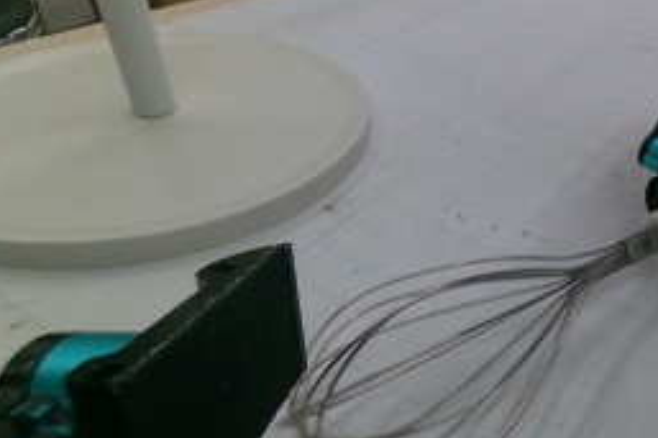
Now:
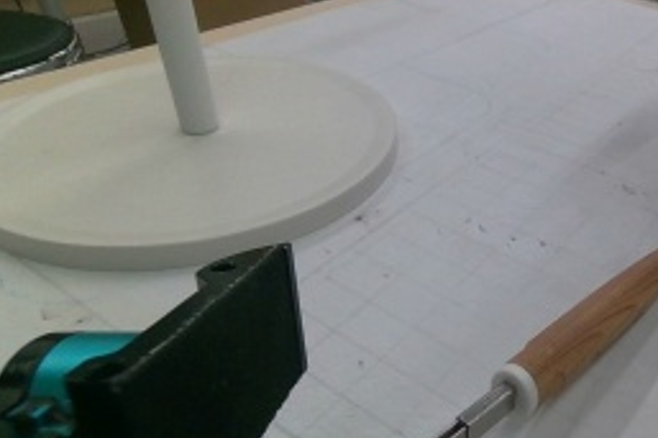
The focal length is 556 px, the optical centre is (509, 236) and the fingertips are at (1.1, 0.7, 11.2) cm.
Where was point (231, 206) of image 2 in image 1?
[187, 196]
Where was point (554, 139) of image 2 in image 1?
[537, 121]
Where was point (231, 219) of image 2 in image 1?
[187, 210]
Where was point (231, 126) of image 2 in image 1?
[190, 108]
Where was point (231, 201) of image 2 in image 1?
[187, 190]
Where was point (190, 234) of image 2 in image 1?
[141, 228]
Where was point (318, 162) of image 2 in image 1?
[284, 147]
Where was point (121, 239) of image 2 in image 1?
[61, 234]
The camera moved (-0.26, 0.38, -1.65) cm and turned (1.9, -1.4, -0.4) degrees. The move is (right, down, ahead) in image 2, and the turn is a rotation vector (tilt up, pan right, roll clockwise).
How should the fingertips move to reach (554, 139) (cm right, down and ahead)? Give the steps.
In image 1: (537, 121)
Lens distortion: small
With the camera's turn undone = (537, 121) rotated by (-1.9, 1.4, 0.4) degrees = (551, 140)
Shift in x = 551 - 554 = -3 px, too small to triangulate
Estimated depth ≈ 35.3 cm
Right of the camera = (x - centre x) · depth / focal length = (554 - 509) · 35.3 / 556 = 2.9 cm
Down from the camera = (y - centre y) · depth / focal length = (139 - 236) · 35.3 / 556 = -6.2 cm
From the fingertips = (right, down, depth) - fingertips = (2.9, -6.2, 35.3) - (1.1, 0.7, 11.2) = (1.8, -6.9, 24.1) cm
Between the fingers? no
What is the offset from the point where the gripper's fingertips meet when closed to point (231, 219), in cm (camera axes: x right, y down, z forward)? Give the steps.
In image 1: (187, 210)
Lens distortion: small
With the camera's turn undone = (187, 210) rotated by (-1.9, 1.4, 0.4) degrees = (205, 227)
Shift in x = 205 - 231 = -26 px
Pixels from centre = 205 - 509 = -304 px
Depth = (focal length · move right - pixels from centre · move ahead) / shift = (556 · (-0.26) - (-304) · (-1.65)) / (-26) = (-144.56 - 501.6) / (-26) = -646.16 / (-26) = 24.9 cm
Right of the camera = (x - centre x) · depth / focal length = (231 - 509) · 24.9 / 556 = -12.4 cm
Down from the camera = (y - centre y) · depth / focal length = (219 - 236) · 24.9 / 556 = -0.8 cm
From the fingertips = (right, down, depth) - fingertips = (-12.4, -0.8, 24.9) - (1.1, 0.7, 11.2) = (-13.5, -1.5, 13.7) cm
Between the fingers? no
